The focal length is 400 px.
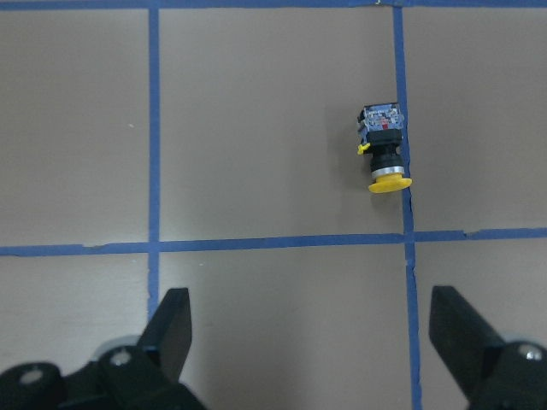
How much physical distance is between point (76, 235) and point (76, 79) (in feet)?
0.492

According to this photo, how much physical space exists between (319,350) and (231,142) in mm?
209

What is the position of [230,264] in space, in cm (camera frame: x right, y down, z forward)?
(-4.2, 5.3, 36.3)

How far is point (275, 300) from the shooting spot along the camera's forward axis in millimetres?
361

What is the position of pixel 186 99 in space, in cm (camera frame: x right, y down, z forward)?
(-8.6, -10.3, 38.2)

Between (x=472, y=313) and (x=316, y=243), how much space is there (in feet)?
0.838

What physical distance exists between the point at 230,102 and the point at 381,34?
6.69 inches

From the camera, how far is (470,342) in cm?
10.9

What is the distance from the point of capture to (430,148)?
390mm

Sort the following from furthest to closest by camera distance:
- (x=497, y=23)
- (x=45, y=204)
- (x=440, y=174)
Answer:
(x=497, y=23)
(x=440, y=174)
(x=45, y=204)

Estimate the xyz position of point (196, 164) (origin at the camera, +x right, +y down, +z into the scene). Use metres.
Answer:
(-0.075, -0.040, 0.374)

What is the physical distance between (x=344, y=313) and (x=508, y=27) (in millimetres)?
342

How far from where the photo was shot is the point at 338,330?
0.360 meters

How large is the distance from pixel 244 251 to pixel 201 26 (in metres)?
0.227

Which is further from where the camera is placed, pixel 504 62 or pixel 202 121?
pixel 504 62

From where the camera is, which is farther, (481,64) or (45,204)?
(481,64)

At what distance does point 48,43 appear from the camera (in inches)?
15.03

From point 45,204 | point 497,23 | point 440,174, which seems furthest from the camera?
point 497,23

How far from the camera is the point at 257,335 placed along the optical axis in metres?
0.356

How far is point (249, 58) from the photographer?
39.2 cm

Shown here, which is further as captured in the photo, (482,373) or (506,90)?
(506,90)

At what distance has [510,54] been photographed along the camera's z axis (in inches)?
16.11

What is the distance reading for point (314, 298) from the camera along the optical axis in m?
0.363
